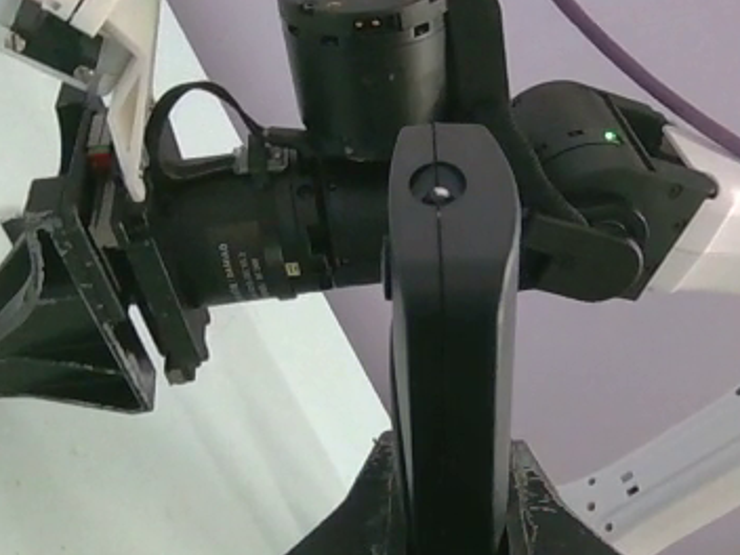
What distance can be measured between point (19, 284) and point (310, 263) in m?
0.13

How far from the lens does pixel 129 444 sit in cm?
43.4

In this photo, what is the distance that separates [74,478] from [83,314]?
4.30 inches

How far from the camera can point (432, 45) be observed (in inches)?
10.49

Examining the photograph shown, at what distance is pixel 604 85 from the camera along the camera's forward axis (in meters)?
0.77

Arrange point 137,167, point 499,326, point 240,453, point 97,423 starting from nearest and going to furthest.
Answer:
point 499,326
point 137,167
point 97,423
point 240,453

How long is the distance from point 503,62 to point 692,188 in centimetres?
9.1

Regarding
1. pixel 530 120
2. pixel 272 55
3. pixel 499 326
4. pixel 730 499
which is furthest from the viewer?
pixel 272 55

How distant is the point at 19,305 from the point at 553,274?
19.8 centimetres

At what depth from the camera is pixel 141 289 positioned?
0.30 metres

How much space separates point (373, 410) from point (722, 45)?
0.47m

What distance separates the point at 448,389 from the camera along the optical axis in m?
0.08

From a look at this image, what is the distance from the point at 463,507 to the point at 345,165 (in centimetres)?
22.5

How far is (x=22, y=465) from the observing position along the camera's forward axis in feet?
1.19

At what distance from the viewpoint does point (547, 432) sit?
2.699ft

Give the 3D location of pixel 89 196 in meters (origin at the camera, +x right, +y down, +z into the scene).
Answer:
(-0.090, -0.026, 0.283)

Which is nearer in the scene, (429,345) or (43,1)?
(429,345)

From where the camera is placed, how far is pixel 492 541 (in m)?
0.09

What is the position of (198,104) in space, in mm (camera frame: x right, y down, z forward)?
(-150, -153, 766)

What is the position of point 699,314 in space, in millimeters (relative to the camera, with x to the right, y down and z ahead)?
(322, 35, 771)

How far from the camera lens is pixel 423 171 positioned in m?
0.09

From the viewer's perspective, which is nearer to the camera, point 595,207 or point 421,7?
point 421,7

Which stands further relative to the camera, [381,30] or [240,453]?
[240,453]
